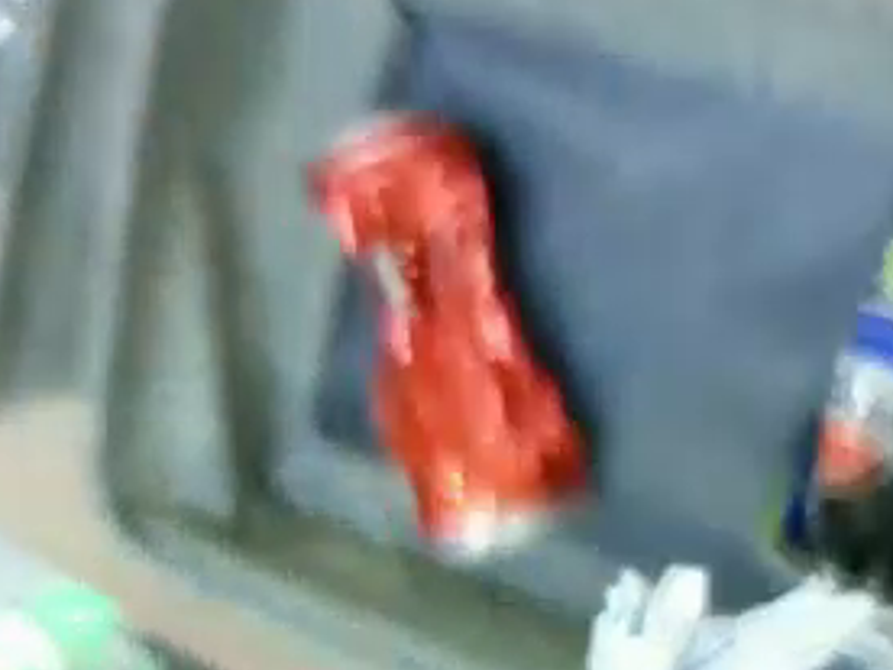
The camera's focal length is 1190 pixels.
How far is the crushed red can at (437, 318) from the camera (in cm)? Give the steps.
Physical size ≈ 12.5 cm
Endpoints: (367, 125), (517, 538)
Size in the image = sqrt((517 - 367)^2 + (538 - 125)^2) = 439 px
Depth = focal length * physical size / size in the image = 1190 * 12.5 / 439 = 33.9 cm
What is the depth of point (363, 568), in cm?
38.9
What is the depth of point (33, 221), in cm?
35.9
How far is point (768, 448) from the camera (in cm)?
34.4
